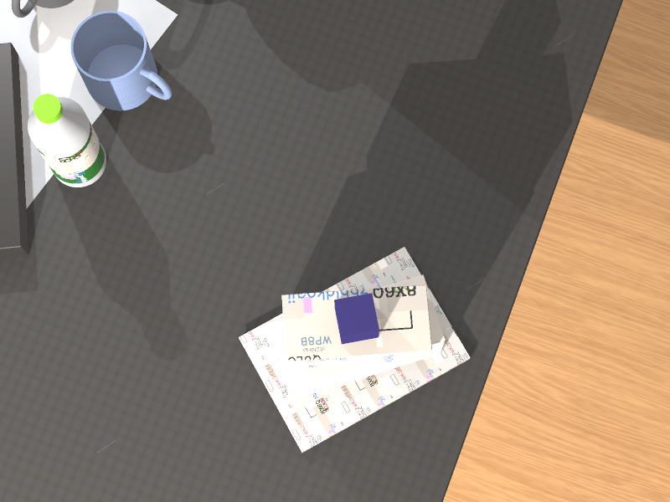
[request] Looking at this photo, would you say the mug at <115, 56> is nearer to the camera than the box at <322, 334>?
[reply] no
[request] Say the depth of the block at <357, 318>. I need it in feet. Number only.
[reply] 4.8
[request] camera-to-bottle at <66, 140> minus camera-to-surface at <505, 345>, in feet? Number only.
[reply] -2.7
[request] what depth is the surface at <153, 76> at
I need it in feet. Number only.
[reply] 5.4
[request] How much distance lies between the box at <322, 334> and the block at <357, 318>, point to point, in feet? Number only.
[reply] 0.2
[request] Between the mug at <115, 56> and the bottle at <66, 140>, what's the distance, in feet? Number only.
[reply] 0.7
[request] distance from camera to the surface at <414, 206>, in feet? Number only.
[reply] 5.6
